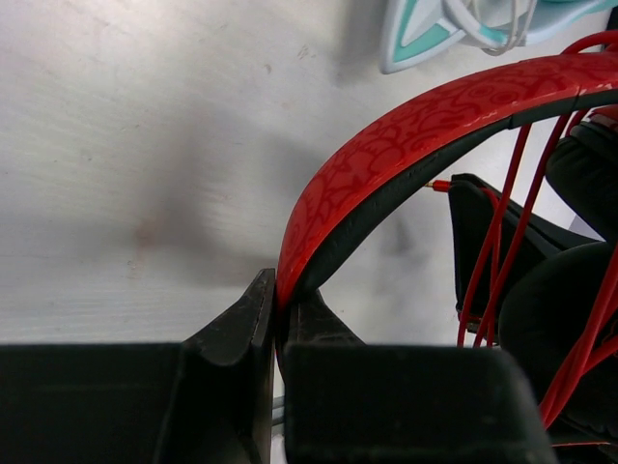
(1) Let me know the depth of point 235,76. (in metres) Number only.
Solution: 0.152
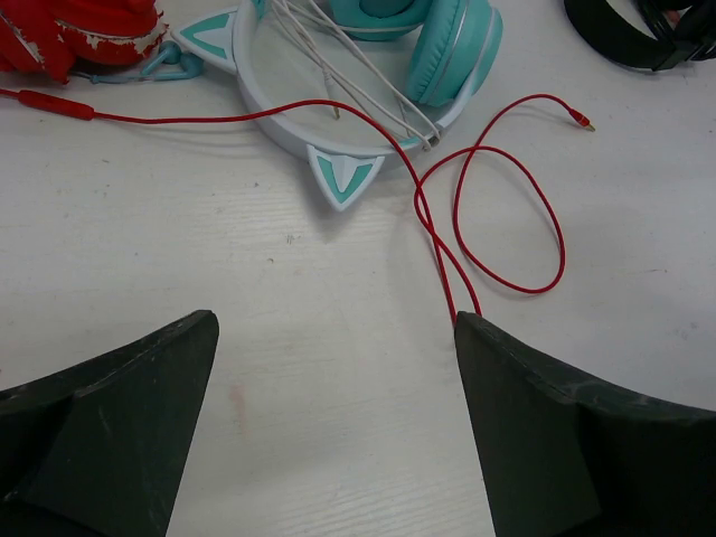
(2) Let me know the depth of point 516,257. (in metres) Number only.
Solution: 0.332
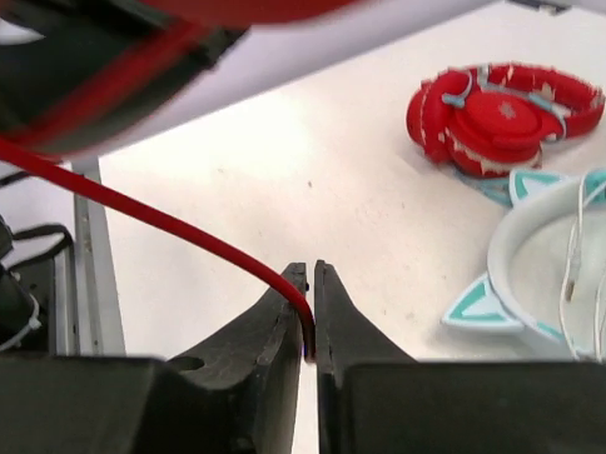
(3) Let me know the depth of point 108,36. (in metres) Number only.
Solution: 0.160
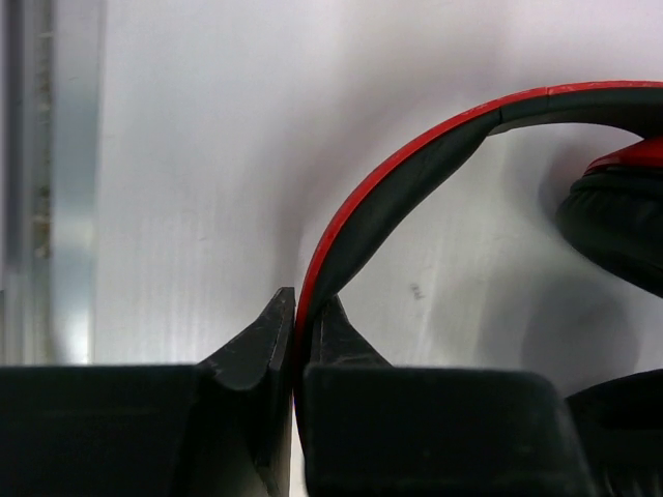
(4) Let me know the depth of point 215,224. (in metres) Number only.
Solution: 0.166
